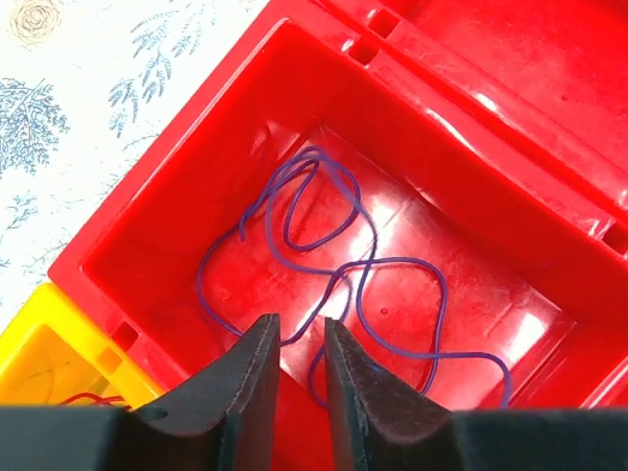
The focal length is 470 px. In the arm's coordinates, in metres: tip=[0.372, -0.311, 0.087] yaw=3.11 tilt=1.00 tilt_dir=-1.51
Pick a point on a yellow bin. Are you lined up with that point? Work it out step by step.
Yellow bin: pixel (52, 357)
Going straight down, the gripper lands at: (321, 327)
Offset right in the picture ≈ -0.087 m
Offset up in the picture ≈ -0.011 m
Picture right, in the arm's axes = (cos(yaw), sin(yaw)) = (cos(3.11), sin(3.11)) = (-1.000, 0.032)
Picture up, in the arm's axes = (-sin(yaw), cos(yaw)) = (-0.032, -1.000)
Move = offset right · picture right + offset up · picture up = -0.087 · (-1.000, 0.032) + (-0.011) · (-0.032, -1.000) = (0.087, 0.008) m
Goal = tip + move = (0.372, -0.311) + (0.087, 0.008) = (0.459, -0.303) m
Length of the move = √(0.087² + 0.008²) = 0.087 m
Lined up (within 0.02 m)? 0.087 ≥ 0.02, so no
